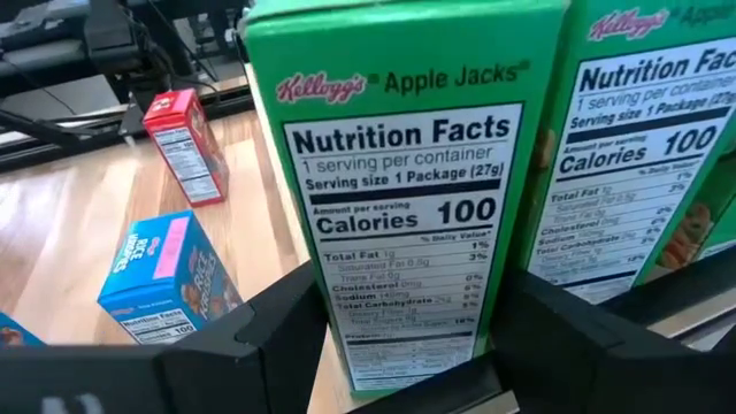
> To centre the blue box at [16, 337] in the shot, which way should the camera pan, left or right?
Left
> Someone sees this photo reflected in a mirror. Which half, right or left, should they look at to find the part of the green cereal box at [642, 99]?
Left
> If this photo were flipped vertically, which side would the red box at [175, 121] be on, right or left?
Left
